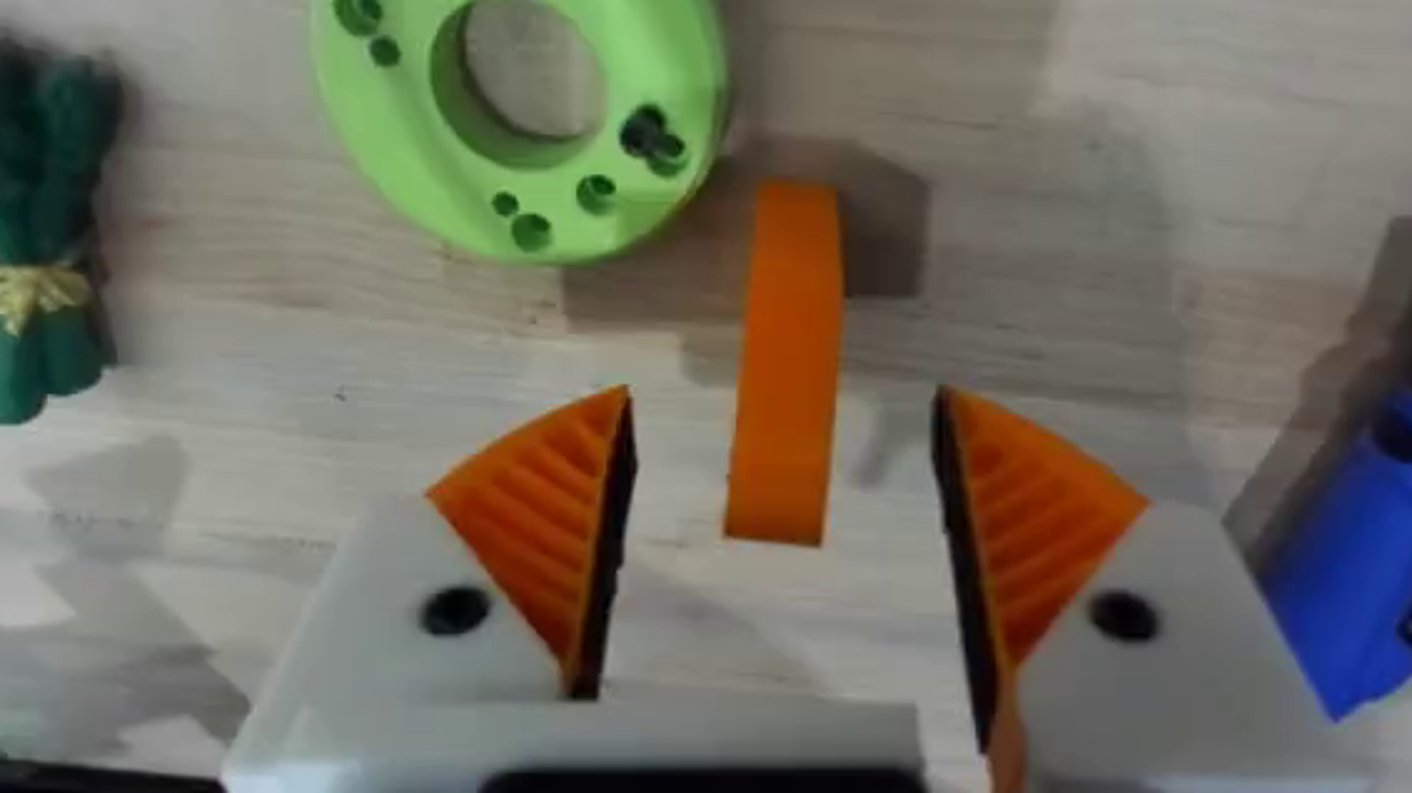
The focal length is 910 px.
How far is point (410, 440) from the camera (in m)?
0.278
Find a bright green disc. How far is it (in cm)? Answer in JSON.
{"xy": [525, 198], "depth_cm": 21.0}
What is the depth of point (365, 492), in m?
0.291
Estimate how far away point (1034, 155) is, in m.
0.222
